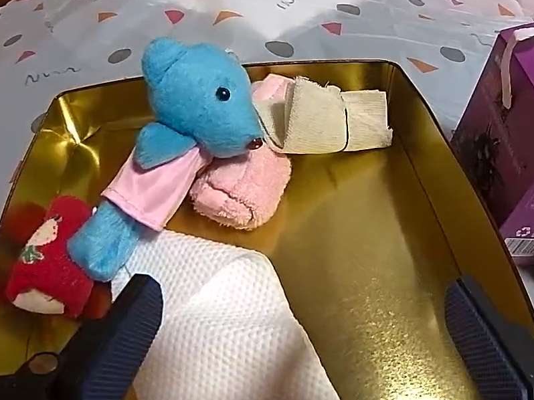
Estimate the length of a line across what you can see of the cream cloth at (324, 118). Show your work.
True size ≈ 4.4 cm
Edges: (324, 86), (324, 152)
Size in the image = 152 − 86 = 66 px
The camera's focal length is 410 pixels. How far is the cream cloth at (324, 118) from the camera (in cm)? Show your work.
Depth = focal length × true size ÷ size in the image = 410 × 4.4 ÷ 66 = 27.3 cm
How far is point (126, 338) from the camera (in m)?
0.086
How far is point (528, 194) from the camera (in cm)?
19.9
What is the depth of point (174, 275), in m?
0.218
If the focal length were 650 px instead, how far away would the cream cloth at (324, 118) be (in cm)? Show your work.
Depth = focal length × true size ÷ size in the image = 650 × 4.4 ÷ 66 = 43.3 cm
